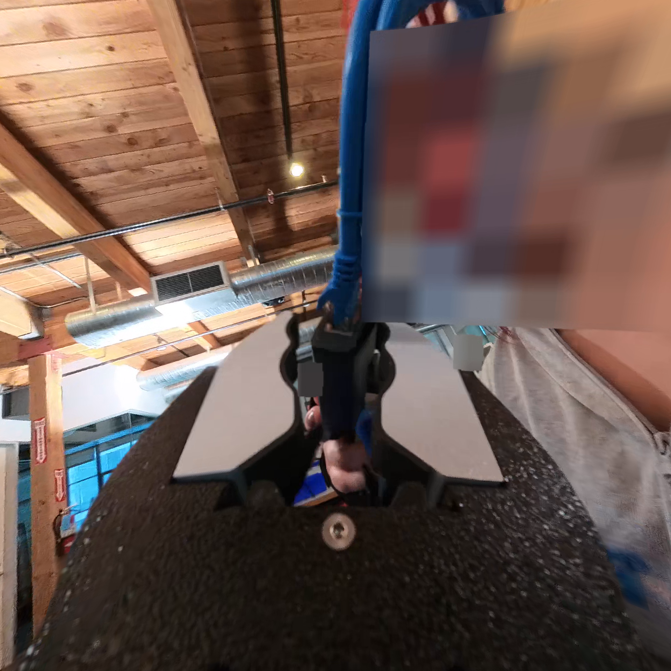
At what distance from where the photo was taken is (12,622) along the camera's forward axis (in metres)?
3.20

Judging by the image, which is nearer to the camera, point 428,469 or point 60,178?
point 428,469

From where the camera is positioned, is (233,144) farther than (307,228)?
No

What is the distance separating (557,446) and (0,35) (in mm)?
2868

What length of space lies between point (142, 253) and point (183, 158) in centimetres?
124.1

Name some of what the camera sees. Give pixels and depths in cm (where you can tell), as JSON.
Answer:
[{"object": "silver duct", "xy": [276, 279], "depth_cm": 294.8}, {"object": "blue Ethernet cable", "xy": [350, 188]}, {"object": "wooden plank ceiling", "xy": [109, 91], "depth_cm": 181.5}, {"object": "slim black adapter", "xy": [343, 377], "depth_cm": 11.5}]

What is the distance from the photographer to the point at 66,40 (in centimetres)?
157.5

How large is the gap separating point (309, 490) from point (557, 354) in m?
1.88

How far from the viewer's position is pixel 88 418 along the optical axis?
4.17 m

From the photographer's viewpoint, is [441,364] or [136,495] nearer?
[136,495]

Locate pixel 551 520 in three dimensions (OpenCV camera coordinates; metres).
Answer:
(0.042, 0.036, 0.055)

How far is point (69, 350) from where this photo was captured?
3.21 meters

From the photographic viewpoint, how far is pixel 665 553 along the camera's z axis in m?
0.19

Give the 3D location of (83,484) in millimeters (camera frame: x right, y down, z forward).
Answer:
(-4175, 2470, 4655)

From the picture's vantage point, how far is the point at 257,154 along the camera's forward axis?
253.2 centimetres

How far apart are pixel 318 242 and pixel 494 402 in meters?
4.04

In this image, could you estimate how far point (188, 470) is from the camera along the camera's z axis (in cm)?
6.3

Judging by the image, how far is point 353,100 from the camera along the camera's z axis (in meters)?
0.07
